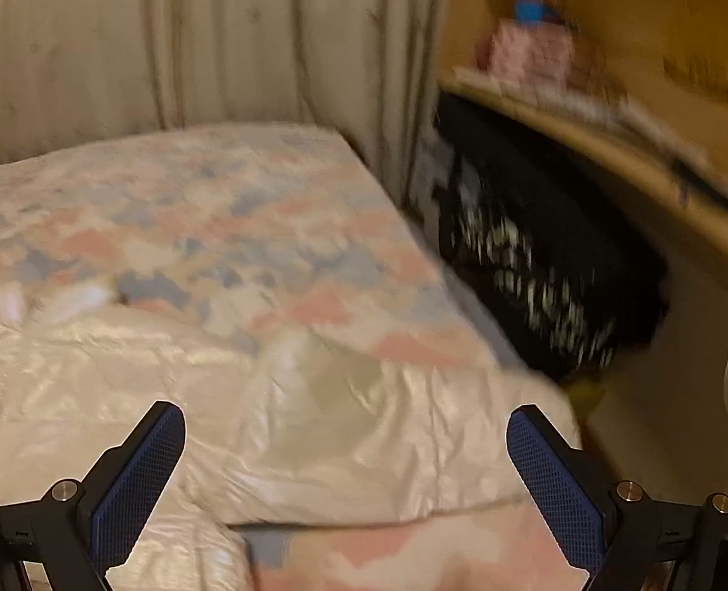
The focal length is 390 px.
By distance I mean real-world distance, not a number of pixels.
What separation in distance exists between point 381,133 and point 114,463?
56.20 inches

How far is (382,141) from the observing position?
1368 millimetres

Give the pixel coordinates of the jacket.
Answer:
[76,385]

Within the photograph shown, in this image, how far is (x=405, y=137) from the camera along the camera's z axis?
4.529 ft

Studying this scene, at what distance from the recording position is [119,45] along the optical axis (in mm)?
984

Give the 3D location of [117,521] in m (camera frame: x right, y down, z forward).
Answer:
(-0.057, 0.054, 0.067)

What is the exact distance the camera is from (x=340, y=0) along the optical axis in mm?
1019

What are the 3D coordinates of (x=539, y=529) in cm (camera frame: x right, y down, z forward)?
(18.4, 23.8, 31.4)

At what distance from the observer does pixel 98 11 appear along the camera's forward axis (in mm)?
860

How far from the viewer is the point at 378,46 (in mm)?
1130

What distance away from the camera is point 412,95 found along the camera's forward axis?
4.243ft

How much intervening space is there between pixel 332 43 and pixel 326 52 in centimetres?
4.0

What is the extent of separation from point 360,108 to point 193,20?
70.6 centimetres

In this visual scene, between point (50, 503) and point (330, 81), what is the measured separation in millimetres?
1431

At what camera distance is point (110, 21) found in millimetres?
907
